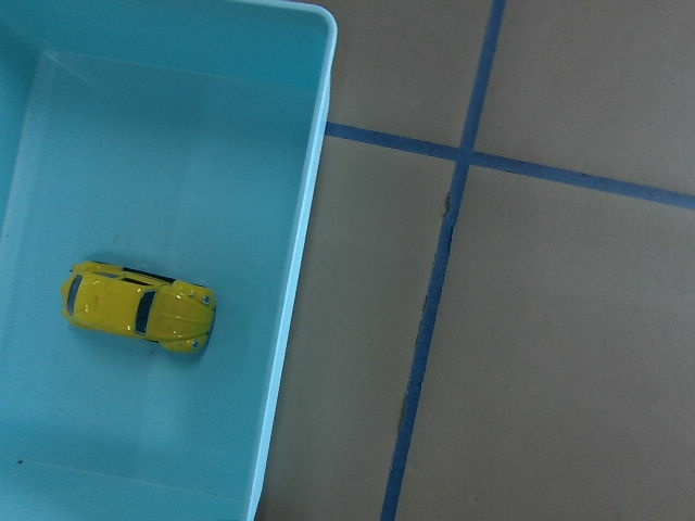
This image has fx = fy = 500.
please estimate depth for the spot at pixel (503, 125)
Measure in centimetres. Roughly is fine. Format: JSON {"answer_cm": 37}
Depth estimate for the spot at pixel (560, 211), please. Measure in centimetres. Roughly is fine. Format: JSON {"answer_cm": 37}
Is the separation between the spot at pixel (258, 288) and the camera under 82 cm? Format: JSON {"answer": true}
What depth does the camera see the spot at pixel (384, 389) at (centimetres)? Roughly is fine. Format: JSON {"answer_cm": 36}
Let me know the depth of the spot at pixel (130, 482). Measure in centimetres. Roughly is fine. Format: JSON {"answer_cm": 37}
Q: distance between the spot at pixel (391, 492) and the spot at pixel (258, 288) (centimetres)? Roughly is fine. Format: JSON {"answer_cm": 18}
